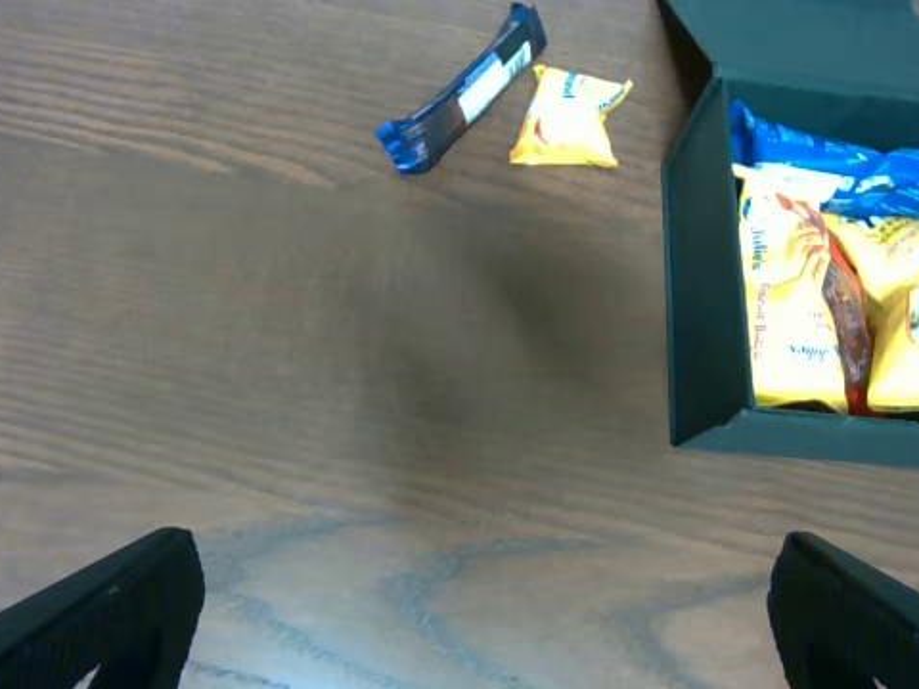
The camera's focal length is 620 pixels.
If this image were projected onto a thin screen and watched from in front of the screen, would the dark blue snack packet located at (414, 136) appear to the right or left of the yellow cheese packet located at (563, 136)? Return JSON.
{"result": "left"}
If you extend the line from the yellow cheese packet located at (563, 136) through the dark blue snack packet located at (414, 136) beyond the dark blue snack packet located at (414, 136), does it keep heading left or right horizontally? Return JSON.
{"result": "left"}
